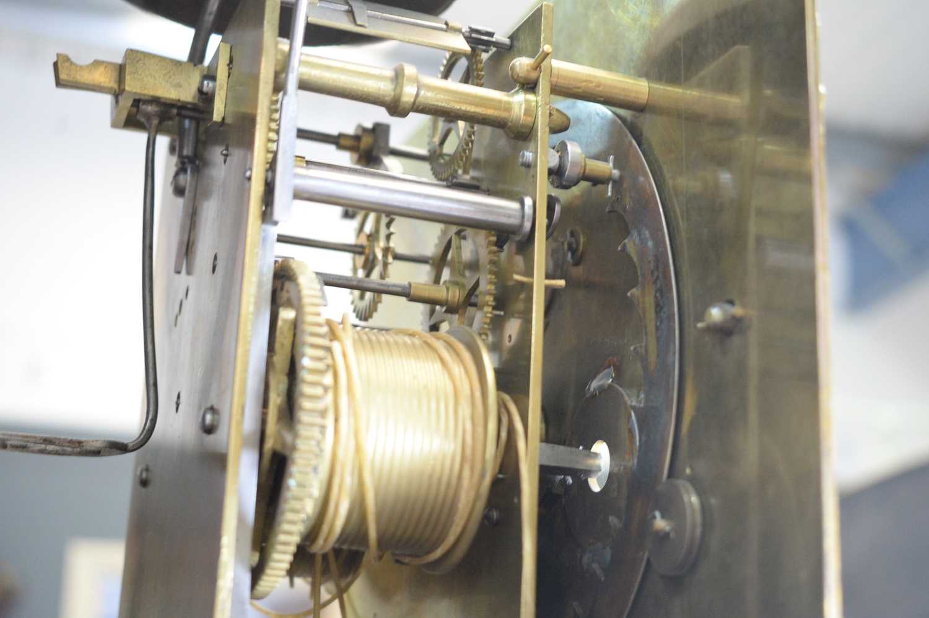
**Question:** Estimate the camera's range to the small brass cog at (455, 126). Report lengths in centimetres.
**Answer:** In this image, the depth of the small brass cog at (455, 126) is roughly 38.6 cm.

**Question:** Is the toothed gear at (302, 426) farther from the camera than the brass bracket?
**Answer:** Nope

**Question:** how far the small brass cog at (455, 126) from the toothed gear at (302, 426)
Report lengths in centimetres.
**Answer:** The 3D distance between the small brass cog at (455, 126) and the toothed gear at (302, 426) comes to 13.0 cm.

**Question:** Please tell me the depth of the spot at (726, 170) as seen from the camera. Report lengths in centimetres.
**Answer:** The spot at (726, 170) lies at roughly 29.6 cm from the camera.

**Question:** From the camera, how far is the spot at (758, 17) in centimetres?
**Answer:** The spot at (758, 17) is at a depth of 29.2 cm.

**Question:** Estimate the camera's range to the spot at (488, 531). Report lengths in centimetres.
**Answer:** The spot at (488, 531) sits 31.4 cm from the camera.

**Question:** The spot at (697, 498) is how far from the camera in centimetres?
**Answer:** The spot at (697, 498) has a depth from the camera of 29.3 cm.

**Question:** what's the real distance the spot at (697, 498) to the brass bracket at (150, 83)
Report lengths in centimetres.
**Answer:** Taking depth into account, the spot at (697, 498) and the brass bracket at (150, 83) are 16.2 cm apart.

